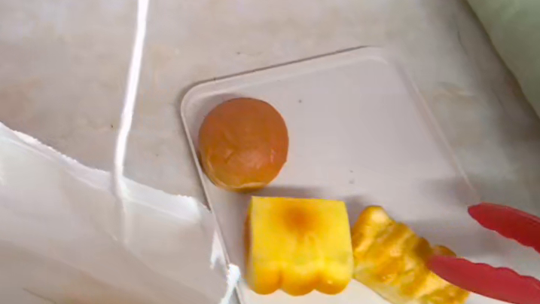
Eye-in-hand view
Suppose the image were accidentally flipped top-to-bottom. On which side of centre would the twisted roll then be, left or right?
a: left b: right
b
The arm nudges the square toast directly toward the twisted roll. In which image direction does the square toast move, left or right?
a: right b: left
a
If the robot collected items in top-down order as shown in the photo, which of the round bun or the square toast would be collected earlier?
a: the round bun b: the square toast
a
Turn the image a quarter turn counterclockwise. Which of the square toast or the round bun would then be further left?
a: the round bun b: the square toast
a
